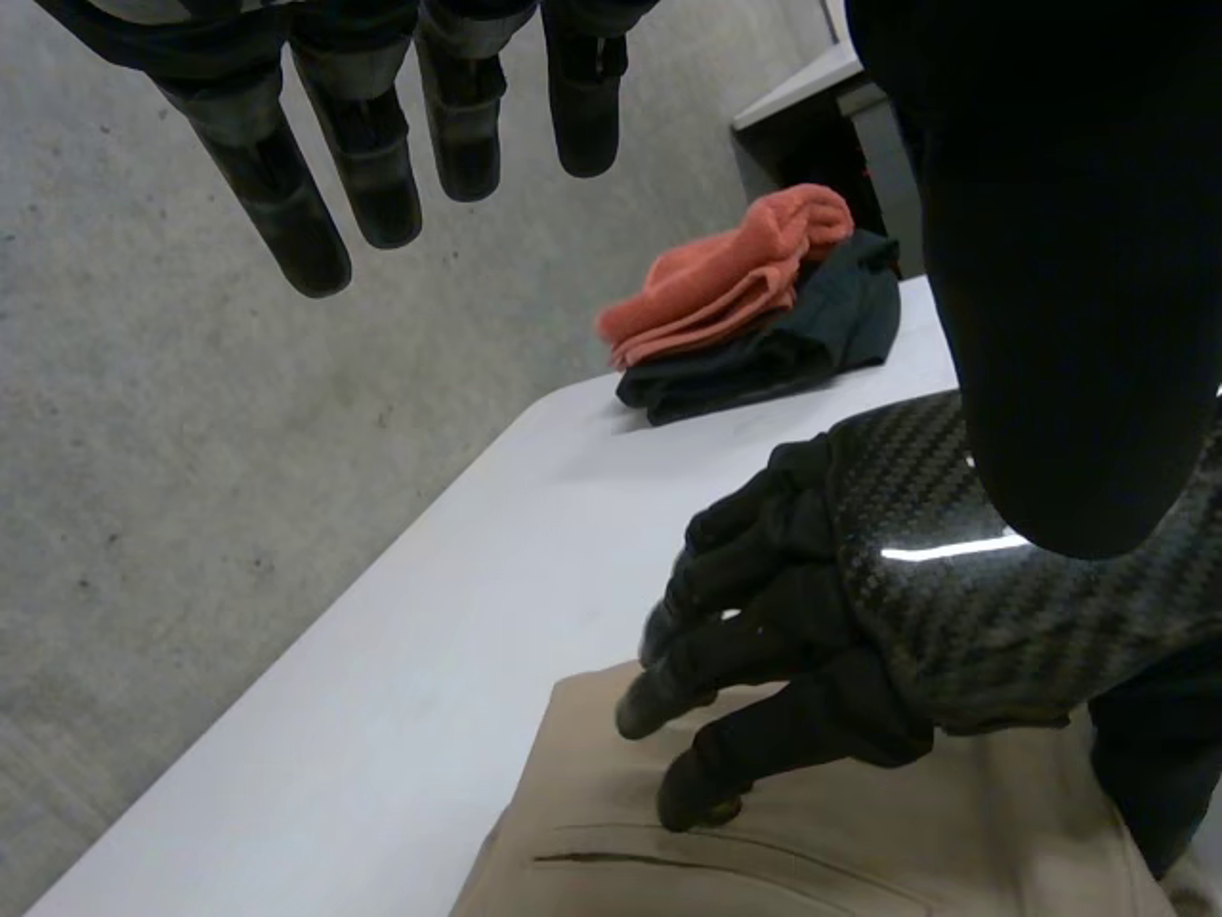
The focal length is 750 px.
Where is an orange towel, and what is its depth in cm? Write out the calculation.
Pixel: (711, 285)
Opposite edges: (613, 347), (848, 211)
Size in the image = √((848 - 613)² + (347 - 211)²) = 272 px
Real size ≈ 23.7 cm
Depth = focal length × real size / size in the image = 750 × 23.7 / 272 = 65.3 cm
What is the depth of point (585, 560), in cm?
53.9
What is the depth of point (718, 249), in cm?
62.3
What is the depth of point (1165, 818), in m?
0.191
